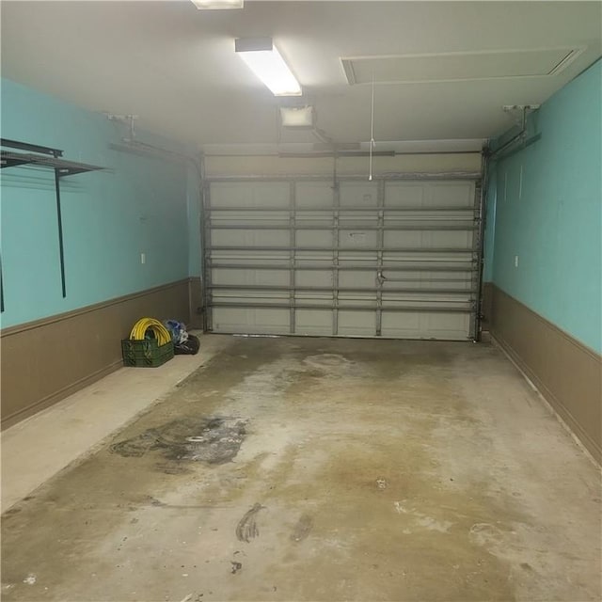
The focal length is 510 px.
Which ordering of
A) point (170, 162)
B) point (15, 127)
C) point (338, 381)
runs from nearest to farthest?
point (15, 127) → point (338, 381) → point (170, 162)

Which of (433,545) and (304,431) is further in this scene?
(304,431)

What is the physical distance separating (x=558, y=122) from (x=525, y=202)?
1.18 metres

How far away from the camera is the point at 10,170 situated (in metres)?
3.88

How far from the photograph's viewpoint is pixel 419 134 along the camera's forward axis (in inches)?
249

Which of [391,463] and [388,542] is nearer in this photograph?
[388,542]

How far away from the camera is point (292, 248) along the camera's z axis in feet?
24.1

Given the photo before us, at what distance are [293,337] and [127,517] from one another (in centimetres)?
478

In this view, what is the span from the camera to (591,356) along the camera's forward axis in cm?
345

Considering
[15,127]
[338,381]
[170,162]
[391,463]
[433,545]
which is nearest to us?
[433,545]

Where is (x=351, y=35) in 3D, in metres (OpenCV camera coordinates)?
(0.29, -1.51, 2.92)

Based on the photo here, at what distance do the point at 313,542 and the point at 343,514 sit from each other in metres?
0.30

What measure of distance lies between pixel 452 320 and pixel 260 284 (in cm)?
278

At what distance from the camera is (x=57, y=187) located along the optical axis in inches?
172

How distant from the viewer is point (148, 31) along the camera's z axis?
2.86 meters

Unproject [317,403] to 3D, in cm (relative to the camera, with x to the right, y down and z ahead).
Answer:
(14, 89, 448)

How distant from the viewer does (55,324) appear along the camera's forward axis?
14.6ft

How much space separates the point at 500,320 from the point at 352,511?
4.41 metres

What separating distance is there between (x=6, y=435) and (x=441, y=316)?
5401 millimetres

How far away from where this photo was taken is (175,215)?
7.13 m

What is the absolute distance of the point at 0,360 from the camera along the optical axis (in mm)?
3797

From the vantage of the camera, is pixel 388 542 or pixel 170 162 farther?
pixel 170 162

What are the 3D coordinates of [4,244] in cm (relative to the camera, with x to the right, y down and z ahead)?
(-220, -42, 382)
